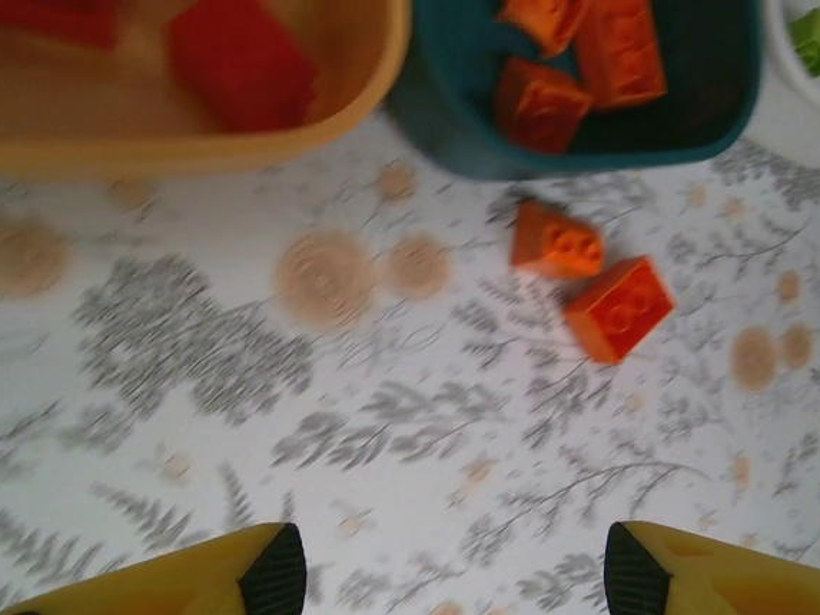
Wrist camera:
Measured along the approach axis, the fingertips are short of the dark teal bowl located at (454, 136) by 5.5 in.
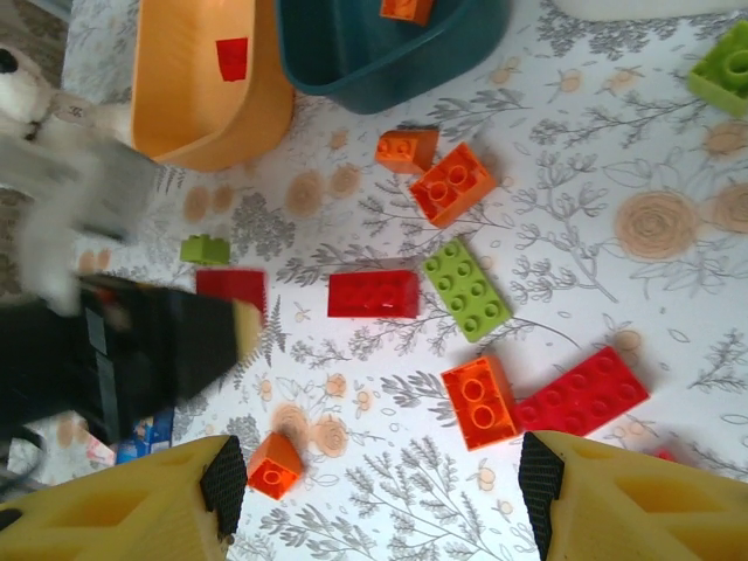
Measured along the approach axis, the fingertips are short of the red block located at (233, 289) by 6.4 in.
